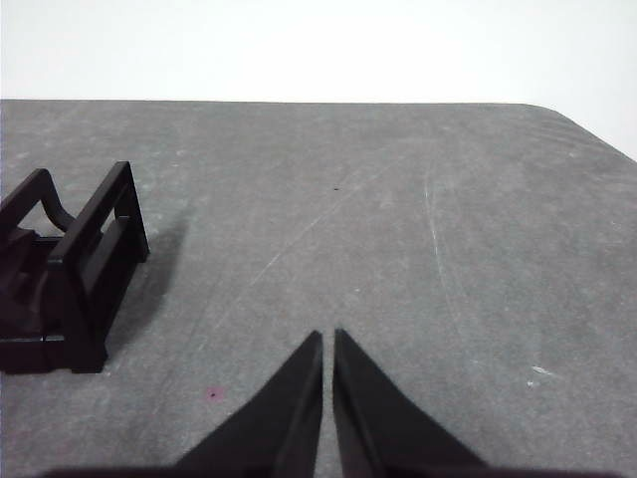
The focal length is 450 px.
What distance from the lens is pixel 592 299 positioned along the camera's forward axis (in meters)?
0.331

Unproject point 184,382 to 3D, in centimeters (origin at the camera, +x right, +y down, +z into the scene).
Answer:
(-8.0, 8.2, 25.4)

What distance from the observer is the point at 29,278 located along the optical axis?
0.305 m

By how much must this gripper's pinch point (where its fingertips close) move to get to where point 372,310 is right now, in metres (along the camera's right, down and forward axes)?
(0.031, 0.021, 0.188)

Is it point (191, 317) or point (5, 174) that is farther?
point (5, 174)

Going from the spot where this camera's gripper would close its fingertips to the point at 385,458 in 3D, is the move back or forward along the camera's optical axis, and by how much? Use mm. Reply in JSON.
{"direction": "back", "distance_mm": 56}

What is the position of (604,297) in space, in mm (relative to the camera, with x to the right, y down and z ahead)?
(205, 44, 333)

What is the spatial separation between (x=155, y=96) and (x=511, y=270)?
1.875 ft

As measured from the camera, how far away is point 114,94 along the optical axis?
675mm

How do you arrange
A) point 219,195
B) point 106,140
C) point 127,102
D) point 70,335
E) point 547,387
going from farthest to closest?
1. point 127,102
2. point 106,140
3. point 219,195
4. point 547,387
5. point 70,335

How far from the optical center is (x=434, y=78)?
707 millimetres

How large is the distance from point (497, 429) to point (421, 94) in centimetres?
58.7

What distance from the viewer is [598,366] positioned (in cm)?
27.6

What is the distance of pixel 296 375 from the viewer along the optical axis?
3.70 inches

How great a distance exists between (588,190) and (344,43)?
1.289ft

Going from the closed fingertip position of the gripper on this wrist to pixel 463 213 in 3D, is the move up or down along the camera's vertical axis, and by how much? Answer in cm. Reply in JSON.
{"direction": "up", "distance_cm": 5.3}

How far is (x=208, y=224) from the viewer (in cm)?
39.5

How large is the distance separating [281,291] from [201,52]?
0.477 metres

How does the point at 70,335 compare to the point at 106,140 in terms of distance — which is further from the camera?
the point at 106,140

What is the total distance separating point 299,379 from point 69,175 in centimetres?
45.7

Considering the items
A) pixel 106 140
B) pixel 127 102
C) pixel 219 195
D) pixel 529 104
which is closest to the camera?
pixel 219 195

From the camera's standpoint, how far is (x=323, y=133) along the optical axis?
595mm

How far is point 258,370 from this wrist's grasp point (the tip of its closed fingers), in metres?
0.154

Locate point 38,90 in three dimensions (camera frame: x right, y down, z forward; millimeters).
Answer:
(-424, -217, 661)

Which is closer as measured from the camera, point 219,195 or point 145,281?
point 145,281

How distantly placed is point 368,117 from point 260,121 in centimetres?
15.9

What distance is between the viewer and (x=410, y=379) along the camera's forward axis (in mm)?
262
